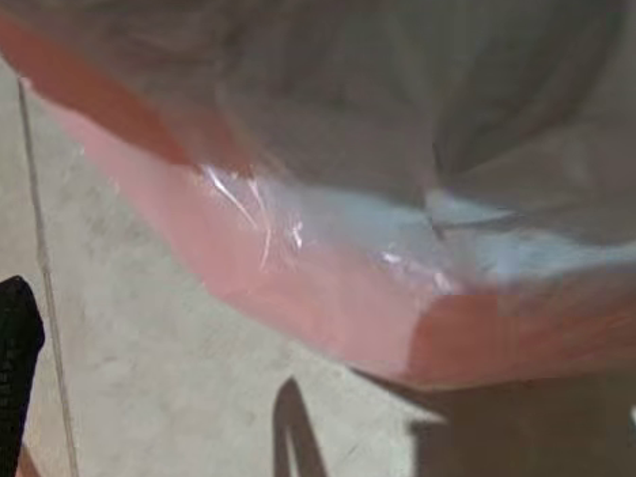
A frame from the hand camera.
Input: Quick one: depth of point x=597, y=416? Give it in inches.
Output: 9.8 in
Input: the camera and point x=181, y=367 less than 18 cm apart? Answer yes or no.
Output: no
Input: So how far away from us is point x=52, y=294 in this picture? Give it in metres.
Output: 0.298 m
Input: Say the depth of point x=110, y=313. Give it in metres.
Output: 0.291 m
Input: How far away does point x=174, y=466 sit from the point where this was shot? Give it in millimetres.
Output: 277 mm
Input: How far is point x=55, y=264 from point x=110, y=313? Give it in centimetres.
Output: 2.8 cm
